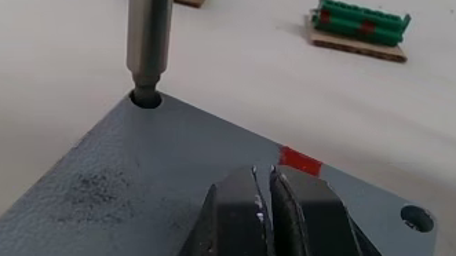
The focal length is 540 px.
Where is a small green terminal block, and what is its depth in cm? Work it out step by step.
Location: (340, 18)
Edge pixels: (311, 13), (404, 32)
Apparent size = √((404 - 311)² + (32 - 13)²) = 95 px
True size ≈ 5.0 cm
Distance from the camera = focal length × true size / apparent size = 540 × 5.0 / 95 = 28.4 cm
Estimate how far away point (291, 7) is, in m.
0.294
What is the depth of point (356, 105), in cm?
24.2
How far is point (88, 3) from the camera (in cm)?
24.9
